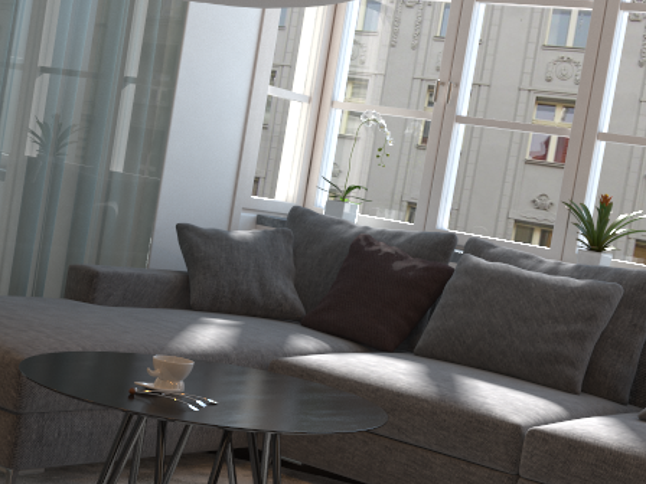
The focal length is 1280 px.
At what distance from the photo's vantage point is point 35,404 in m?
3.43

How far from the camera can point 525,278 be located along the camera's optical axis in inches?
176

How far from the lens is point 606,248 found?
196 inches

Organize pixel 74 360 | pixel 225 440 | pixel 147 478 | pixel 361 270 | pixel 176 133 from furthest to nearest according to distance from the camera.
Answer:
1. pixel 176 133
2. pixel 361 270
3. pixel 147 478
4. pixel 74 360
5. pixel 225 440

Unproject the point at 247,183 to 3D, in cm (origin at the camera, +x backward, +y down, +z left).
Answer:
(-571, -26, 33)

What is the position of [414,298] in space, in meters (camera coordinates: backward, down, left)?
(-4.67, 0.21, -0.34)

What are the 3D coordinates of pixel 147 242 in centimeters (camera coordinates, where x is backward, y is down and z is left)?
(-529, 1, 72)

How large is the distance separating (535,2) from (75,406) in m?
2.83

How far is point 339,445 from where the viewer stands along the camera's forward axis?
3953mm

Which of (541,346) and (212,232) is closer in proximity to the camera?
(541,346)

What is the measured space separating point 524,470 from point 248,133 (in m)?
2.54

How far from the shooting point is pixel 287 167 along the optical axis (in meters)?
42.7

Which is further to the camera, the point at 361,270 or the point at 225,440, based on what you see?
the point at 361,270

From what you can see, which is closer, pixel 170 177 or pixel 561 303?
pixel 561 303

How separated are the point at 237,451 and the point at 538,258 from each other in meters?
1.31

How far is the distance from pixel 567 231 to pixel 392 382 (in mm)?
1583

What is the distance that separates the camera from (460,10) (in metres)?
5.60

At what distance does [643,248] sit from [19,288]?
5932 cm

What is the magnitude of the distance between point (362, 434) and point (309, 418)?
1.18m

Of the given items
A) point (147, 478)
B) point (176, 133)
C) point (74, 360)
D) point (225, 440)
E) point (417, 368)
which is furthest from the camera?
point (176, 133)

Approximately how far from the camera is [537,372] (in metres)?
4.25

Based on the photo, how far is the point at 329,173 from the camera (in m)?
43.4

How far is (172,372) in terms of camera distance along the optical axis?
282cm
